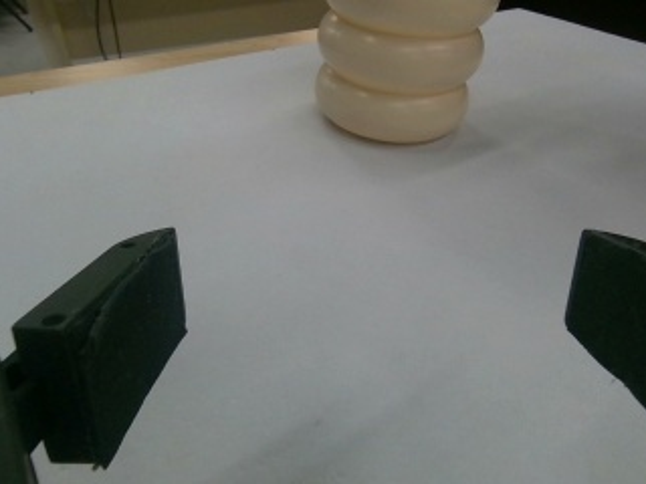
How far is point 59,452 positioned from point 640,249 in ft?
0.355

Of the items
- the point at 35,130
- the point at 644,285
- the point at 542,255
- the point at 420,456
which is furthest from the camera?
the point at 35,130

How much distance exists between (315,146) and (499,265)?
0.134 meters

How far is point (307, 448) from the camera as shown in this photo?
13.4 centimetres

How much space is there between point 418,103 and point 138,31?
1.370m

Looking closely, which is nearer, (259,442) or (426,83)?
(259,442)

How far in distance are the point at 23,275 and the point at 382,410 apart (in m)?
0.153

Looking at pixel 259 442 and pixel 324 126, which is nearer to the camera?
pixel 259 442

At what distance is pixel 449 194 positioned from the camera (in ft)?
0.797

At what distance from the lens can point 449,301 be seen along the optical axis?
18.2cm

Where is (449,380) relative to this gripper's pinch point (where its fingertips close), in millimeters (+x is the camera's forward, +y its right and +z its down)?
(41, 34, 41)

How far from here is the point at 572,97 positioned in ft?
1.180

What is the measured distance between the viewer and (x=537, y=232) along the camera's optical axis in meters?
0.221

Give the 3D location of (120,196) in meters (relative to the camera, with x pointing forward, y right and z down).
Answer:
(0.225, -0.104, -0.023)

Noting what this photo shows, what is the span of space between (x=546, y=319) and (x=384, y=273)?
6.9 centimetres

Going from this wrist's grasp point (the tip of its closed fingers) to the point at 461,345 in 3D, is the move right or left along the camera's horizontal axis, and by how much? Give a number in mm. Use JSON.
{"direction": "right", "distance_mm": 41}

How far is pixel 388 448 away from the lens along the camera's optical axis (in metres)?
0.135

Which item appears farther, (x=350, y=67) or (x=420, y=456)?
(x=350, y=67)

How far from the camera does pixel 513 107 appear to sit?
0.339 meters

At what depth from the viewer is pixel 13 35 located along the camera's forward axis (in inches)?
98.50

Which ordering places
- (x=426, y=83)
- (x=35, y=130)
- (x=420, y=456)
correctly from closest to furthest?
(x=420, y=456), (x=426, y=83), (x=35, y=130)

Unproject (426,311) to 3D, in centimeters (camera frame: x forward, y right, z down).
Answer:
(17.7, 4.2, 2.8)

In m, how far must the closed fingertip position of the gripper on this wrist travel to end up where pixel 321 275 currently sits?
0.078

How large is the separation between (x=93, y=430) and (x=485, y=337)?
0.471 ft

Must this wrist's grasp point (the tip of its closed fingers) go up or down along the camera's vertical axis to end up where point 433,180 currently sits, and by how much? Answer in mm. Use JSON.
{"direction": "up", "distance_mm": 43}

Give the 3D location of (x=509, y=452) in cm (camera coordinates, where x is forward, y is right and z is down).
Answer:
(13.6, 5.9, 6.6)

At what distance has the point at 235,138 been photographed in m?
0.278
